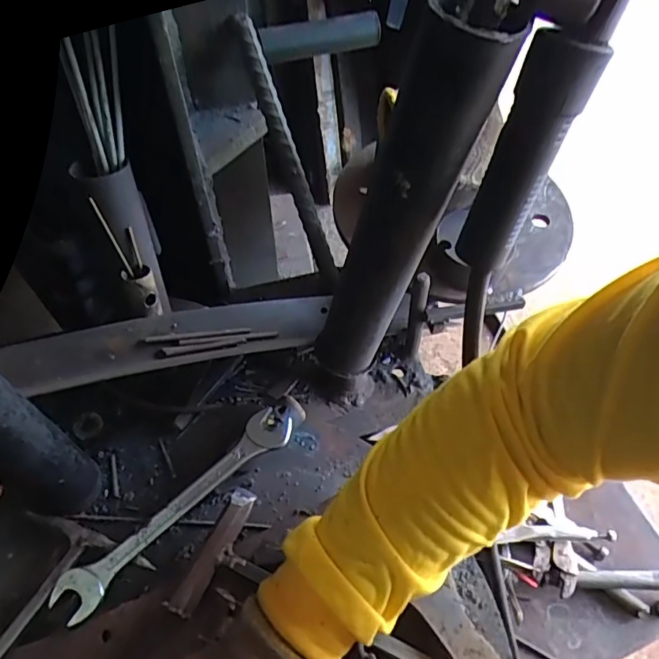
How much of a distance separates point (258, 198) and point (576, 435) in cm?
50.9

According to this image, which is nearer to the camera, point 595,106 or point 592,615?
point 595,106

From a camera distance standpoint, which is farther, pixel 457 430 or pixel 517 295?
pixel 517 295

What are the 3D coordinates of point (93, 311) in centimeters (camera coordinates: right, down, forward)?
(-25.8, -2.0, 58.7)

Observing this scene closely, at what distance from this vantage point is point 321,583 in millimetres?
302

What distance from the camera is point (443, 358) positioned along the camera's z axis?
1.353 m

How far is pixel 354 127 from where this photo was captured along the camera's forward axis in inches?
60.46

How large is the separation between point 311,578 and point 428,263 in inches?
11.55

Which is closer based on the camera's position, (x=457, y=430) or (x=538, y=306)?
(x=457, y=430)

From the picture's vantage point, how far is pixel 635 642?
63.2 centimetres

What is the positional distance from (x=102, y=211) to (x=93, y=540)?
0.261 meters

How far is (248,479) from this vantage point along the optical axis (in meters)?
0.458

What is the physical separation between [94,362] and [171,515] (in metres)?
0.143

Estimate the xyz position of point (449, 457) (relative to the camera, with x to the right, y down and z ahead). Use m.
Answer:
(0.067, 0.072, 0.303)

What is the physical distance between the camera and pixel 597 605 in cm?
65.0

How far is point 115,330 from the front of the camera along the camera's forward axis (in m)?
0.456

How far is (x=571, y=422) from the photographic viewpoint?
27.7 cm

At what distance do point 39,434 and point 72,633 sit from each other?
5.71 inches

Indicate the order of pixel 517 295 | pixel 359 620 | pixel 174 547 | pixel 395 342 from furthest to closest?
pixel 395 342 → pixel 517 295 → pixel 174 547 → pixel 359 620

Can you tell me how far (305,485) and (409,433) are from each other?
0.170 m

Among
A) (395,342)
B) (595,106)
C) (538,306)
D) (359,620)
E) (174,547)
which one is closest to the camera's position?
(359,620)

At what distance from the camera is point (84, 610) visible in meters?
0.383

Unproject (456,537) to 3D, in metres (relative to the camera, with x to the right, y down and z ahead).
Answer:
(0.073, 0.120, 0.310)
